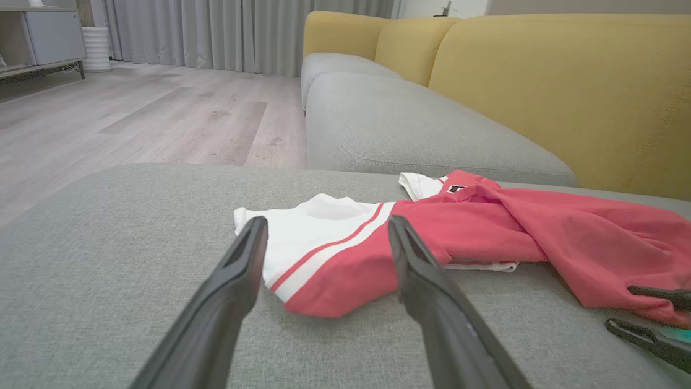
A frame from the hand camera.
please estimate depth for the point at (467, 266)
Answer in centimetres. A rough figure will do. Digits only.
25

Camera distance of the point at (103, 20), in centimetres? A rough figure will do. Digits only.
277

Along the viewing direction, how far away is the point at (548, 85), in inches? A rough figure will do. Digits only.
33

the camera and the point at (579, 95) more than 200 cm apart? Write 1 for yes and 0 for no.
0

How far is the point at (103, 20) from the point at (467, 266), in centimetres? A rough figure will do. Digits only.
394

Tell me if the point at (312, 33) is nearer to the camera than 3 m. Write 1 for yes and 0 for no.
1

